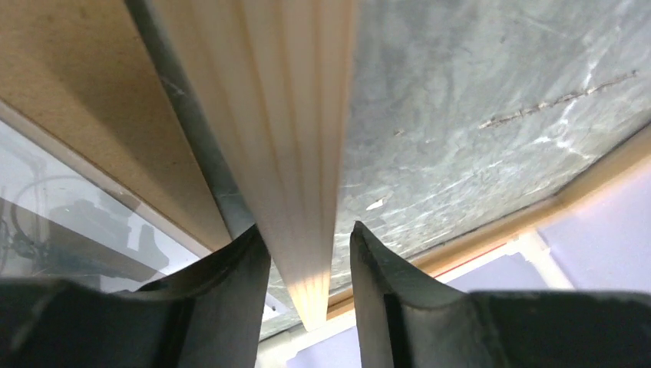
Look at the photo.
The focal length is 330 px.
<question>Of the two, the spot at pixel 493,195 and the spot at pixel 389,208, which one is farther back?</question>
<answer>the spot at pixel 493,195</answer>
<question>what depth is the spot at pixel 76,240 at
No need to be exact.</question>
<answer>98 millimeters</answer>
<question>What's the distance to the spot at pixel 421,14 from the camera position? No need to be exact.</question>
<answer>85 millimeters</answer>
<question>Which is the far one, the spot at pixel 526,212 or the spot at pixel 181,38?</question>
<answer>the spot at pixel 526,212</answer>
